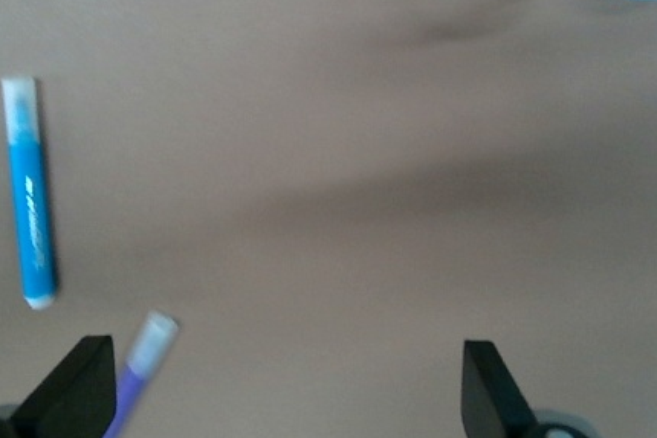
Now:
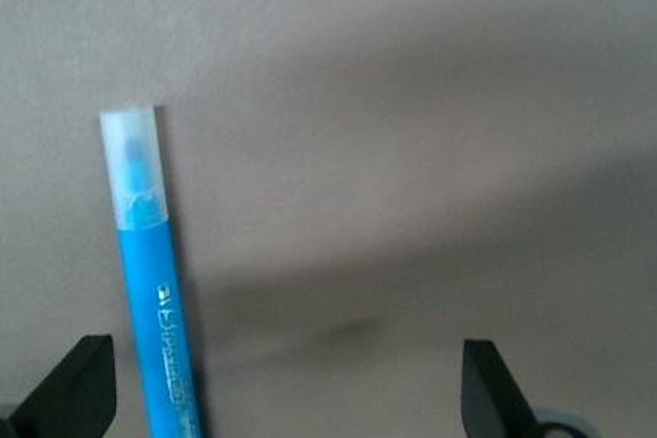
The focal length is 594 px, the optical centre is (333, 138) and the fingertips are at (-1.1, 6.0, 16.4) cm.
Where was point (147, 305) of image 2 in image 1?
[22, 189]
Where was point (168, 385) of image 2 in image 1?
[32, 233]
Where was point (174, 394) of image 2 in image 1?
[35, 238]
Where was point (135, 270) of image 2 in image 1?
[16, 169]
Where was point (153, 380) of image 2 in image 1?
[23, 229]
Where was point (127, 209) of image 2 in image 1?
[14, 134]
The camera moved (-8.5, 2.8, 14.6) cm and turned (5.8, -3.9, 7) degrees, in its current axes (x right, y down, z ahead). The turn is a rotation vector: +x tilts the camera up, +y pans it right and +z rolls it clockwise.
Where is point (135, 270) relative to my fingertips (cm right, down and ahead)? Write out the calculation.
Same point in image 1: (16, 169)
Lens distortion: too large to triangulate
Depth ≈ 18.1 cm
Right of the camera = (x - centre x) × depth / focal length = (135 - 333) × 18.1 / 594 = -6.0 cm
Down from the camera = (y - centre y) × depth / focal length = (270 - 138) × 18.1 / 594 = 4.0 cm
Offset = (right, down, depth) - fingertips = (-6.0, 4.0, 18.1) - (-1.1, 6.0, 16.4) = (-4.9, -2.0, 1.7) cm
Is that point where the fingertips would close? no
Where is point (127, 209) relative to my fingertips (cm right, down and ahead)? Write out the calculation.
Same point in image 1: (14, 134)
Lens distortion: too large to triangulate
Depth ≈ 17.9 cm
Right of the camera = (x - centre x) × depth / focal length = (127 - 333) × 17.9 / 594 = -6.2 cm
Down from the camera = (y - centre y) × depth / focal length = (209 - 138) × 17.9 / 594 = 2.1 cm
Offset = (right, down, depth) - fingertips = (-6.2, 2.1, 17.9) - (-1.1, 6.0, 16.4) = (-5.1, -3.9, 1.5) cm
Is that point where the fingertips would close? no
